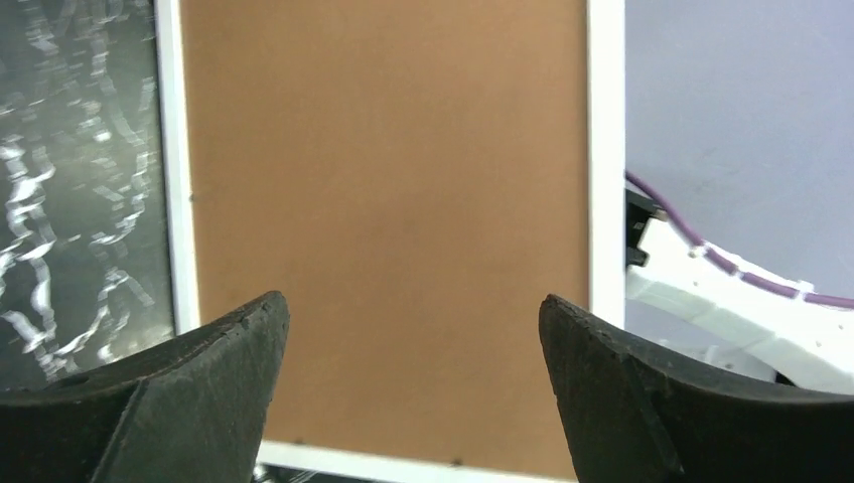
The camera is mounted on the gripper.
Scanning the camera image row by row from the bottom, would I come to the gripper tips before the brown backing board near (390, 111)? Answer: Yes.
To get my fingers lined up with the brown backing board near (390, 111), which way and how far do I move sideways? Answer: 0.7 inches to the left.
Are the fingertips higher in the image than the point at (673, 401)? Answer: Yes.
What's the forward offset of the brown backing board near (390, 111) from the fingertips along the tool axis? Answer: Approx. 7.3 inches.
